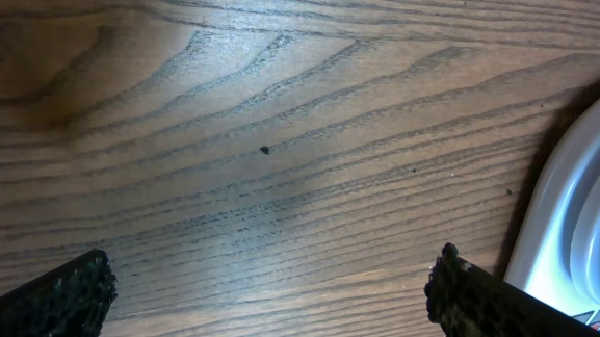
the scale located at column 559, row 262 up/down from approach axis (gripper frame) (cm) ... down by 7.2
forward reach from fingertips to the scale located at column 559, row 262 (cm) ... 7.6
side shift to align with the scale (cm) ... right by 16.5
